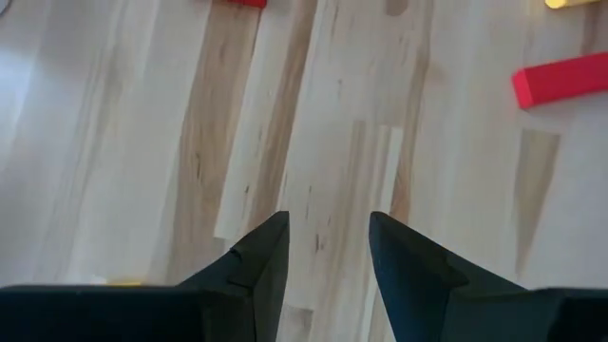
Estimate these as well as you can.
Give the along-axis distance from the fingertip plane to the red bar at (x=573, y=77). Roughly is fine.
about 15 cm
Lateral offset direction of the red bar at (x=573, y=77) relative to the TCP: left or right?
right
